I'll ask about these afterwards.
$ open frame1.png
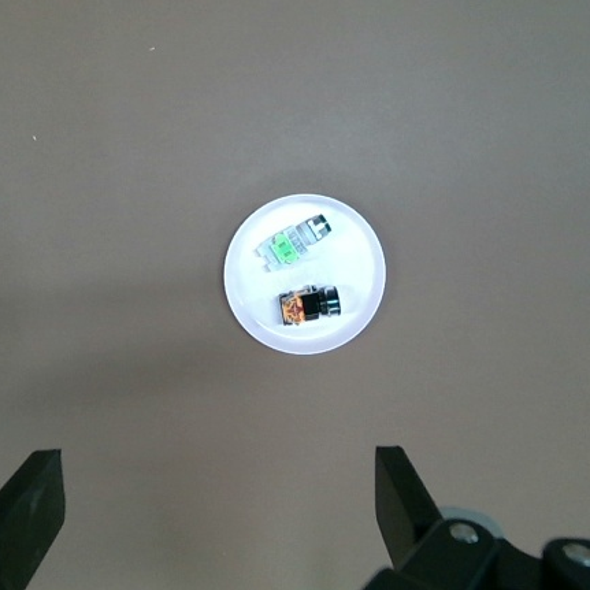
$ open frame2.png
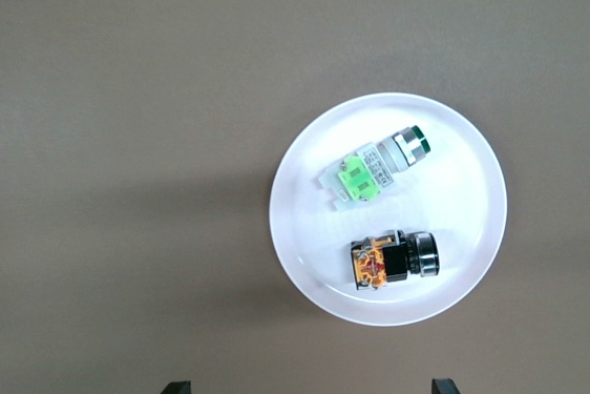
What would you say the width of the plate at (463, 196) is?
18.4 cm

